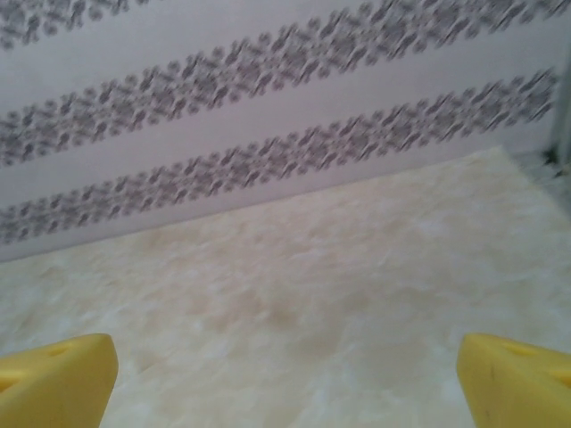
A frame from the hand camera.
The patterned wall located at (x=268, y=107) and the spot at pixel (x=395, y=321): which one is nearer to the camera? spot at pixel (x=395, y=321)
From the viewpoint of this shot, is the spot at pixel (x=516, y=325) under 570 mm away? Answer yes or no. yes
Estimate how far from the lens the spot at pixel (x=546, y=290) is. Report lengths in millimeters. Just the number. 332
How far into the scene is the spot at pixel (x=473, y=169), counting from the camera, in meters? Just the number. 0.486
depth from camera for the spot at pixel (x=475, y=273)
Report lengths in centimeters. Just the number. 36.5
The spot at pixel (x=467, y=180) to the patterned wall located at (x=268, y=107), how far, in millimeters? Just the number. 286
